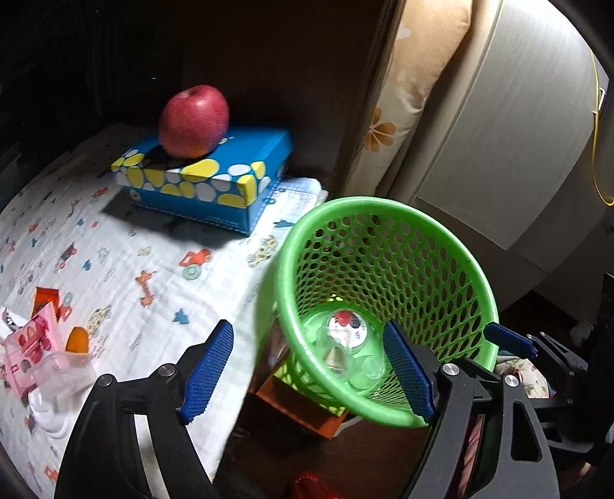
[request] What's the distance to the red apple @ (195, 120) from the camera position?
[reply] Approximately 19.2 cm
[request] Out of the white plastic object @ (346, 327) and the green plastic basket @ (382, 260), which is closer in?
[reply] The green plastic basket
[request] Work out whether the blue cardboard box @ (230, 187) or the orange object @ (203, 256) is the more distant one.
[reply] The orange object
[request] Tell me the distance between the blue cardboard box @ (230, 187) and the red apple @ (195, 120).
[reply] Approximately 8.5 cm
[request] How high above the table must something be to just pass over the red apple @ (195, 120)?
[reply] Approximately 15.8 cm
